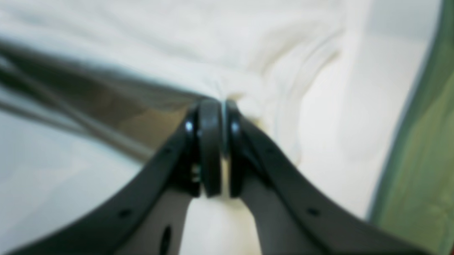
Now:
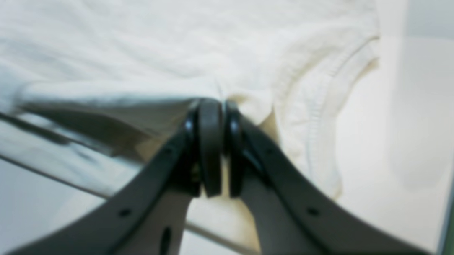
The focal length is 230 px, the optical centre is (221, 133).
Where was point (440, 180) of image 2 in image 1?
[377, 157]
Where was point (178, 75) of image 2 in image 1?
[166, 49]
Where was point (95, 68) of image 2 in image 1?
[85, 34]
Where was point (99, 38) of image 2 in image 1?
[89, 5]
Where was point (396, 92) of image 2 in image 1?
[351, 82]
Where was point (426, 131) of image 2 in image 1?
[371, 116]
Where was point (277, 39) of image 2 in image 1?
[257, 24]
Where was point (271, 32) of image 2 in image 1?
[252, 18]
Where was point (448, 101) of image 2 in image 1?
[391, 92]
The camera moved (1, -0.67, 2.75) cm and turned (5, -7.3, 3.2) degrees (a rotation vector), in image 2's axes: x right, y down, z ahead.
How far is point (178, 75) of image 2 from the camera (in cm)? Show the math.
Same point in image 1: (166, 49)
Lens distortion: small
Corrected for the turn = (166, 49) rotated by (-5, 7.3, -3.2) degrees = (193, 75)
Shift in x = 193 - 178 = 15 px
Pixels from centre = 193 - 221 = -28 px
Depth = (focal length * move right - pixels from centre * move ahead) / shift = (230 * 1 - (-28) * 2.75) / 15 = (230 - (-77)) / 15 = 307 / 15 = 20.5 cm
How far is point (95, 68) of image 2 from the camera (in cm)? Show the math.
Same point in image 1: (85, 34)
Lens distortion: small
Corrected for the turn = (85, 34) rotated by (-5, 7.3, -3.2) degrees = (121, 68)
Shift in x = 121 - 95 = 26 px
Pixels from centre = 121 - 221 = -100 px
Depth = (focal length * move right - pixels from centre * move ahead) / shift = (230 * 1 - (-100) * 2.75) / 26 = (230 - (-275)) / 26 = 505 / 26 = 19.4 cm
